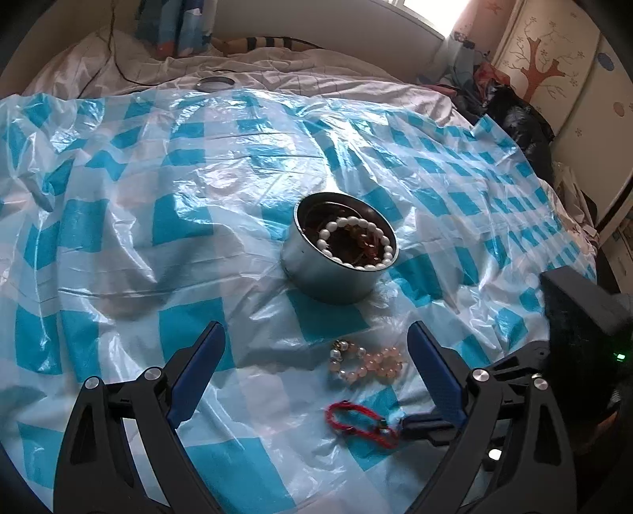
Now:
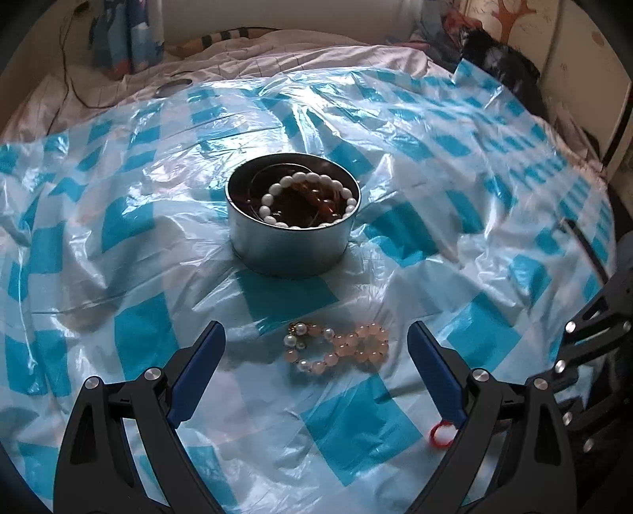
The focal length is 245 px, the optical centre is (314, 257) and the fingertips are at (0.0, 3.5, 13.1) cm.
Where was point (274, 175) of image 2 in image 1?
[327, 211]
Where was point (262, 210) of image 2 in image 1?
[320, 243]
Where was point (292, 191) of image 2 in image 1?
[342, 230]
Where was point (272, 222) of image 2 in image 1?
[329, 255]
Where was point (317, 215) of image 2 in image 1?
[361, 256]
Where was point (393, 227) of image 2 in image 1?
[412, 273]
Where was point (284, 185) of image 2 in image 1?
[339, 225]
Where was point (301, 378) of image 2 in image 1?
[336, 385]
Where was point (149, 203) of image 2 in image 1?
[204, 207]
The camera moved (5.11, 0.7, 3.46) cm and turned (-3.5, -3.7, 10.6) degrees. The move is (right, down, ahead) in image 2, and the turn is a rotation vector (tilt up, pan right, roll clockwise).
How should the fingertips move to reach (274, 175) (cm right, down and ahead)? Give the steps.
Match in image 1: (327, 211)
Lens distortion: small
Corrected for the turn = (327, 211) rotated by (3.5, 3.7, -10.6) degrees = (333, 192)
Shift in x = 333 − 274 = 59 px
Pixels from centre = 333 − 314 = 19 px
Depth = (focal length × move right − pixels from centre × move ahead) ÷ shift = (245 × 5.11 − 19 × 3.46) ÷ 59 = (1251.95 − 65.74) ÷ 59 = 1186.21 ÷ 59 = 20.1 cm
Right of the camera ≈ -3.4 cm
Down from the camera ≈ -7.0 cm
Offset = (right, down, depth) − fingertips = (-3.4, -7.0, 20.1) − (0.0, 3.5, 13.1) = (-3.4, -10.5, 7.0) cm
Between the fingers? no
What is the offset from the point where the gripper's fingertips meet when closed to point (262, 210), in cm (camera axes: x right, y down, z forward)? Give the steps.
Match in image 1: (320, 243)
Lens distortion: small
Corrected for the turn = (320, 243) rotated by (3.5, 3.7, -10.6) degrees = (332, 226)
Shift in x = 332 − 262 = 70 px
Pixels from centre = 332 − 314 = 18 px
Depth = (focal length × move right − pixels from centre × move ahead) ÷ shift = (245 × 5.11 − 18 × 3.46) ÷ 70 = (1251.95 − 62.28) ÷ 70 = 1189.67 ÷ 70 = 17.0 cm
Right of the camera = (x − centre x) × depth ÷ focal length = (262 − 314) × 17.0 ÷ 245 = -3.6 cm
Down from the camera = (y − centre y) × depth ÷ focal length = (210 − 257) × 17.0 ÷ 245 = -3.3 cm
Offset = (right, down, depth) − fingertips = (-3.6, -3.3, 17.0) − (0.0, 3.5, 13.1) = (-3.6, -6.8, 3.9) cm
Between the fingers? no
